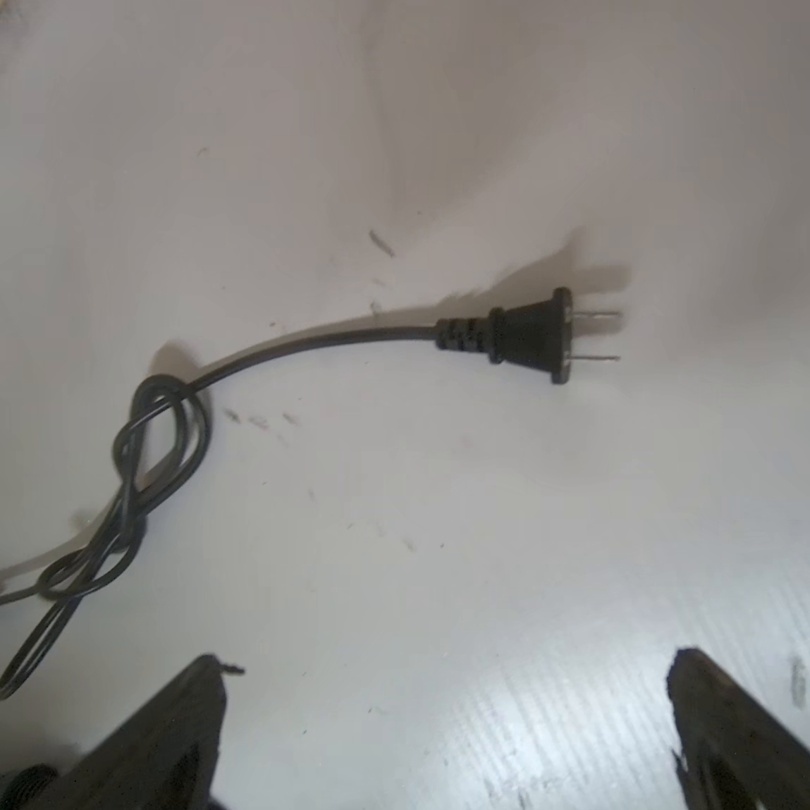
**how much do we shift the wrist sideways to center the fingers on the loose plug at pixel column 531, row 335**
Right 2.8cm

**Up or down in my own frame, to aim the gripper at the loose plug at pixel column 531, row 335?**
Up

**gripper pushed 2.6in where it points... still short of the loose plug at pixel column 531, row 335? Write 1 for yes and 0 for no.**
1

